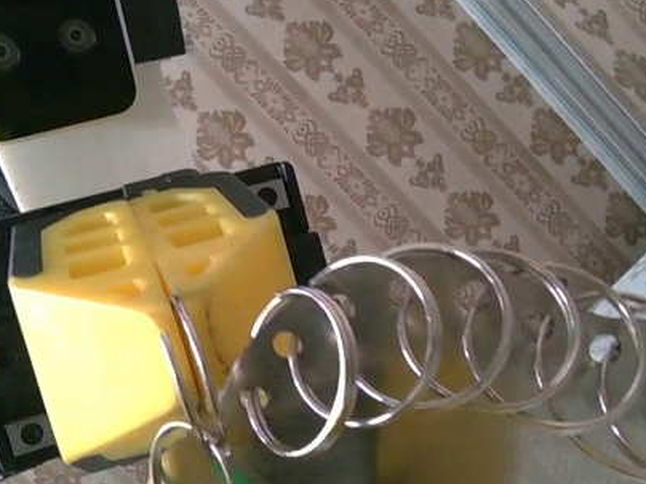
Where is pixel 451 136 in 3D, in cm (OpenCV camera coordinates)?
(14.8, -12.2, 75.5)

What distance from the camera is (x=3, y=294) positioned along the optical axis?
0.149 metres

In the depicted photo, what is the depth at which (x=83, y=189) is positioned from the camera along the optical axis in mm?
161

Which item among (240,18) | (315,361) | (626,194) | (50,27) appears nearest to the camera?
(315,361)

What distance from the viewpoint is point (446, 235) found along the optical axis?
2.500 ft

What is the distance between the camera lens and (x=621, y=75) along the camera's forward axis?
70.2cm

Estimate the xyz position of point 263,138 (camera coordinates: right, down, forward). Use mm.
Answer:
(-70, -119, 728)

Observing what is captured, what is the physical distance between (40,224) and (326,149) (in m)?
0.619

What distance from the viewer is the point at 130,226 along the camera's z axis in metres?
0.122

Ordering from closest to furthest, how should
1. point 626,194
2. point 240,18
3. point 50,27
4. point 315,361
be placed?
1. point 315,361
2. point 50,27
3. point 240,18
4. point 626,194

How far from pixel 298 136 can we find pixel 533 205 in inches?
11.50

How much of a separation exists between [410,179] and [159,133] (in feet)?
1.989

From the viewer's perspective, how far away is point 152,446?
0.312 ft

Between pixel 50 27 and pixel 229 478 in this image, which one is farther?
pixel 50 27

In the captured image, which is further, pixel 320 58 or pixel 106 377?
pixel 320 58

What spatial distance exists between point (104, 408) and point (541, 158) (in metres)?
0.745

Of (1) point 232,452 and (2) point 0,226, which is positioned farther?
(2) point 0,226

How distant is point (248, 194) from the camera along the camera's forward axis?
0.133 meters

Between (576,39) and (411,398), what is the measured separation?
0.715 m

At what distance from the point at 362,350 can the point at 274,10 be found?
691 mm

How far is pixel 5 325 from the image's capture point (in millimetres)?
150

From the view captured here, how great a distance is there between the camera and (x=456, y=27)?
74.7 centimetres

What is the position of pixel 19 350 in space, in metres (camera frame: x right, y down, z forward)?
(-0.078, 0.028, 0.152)
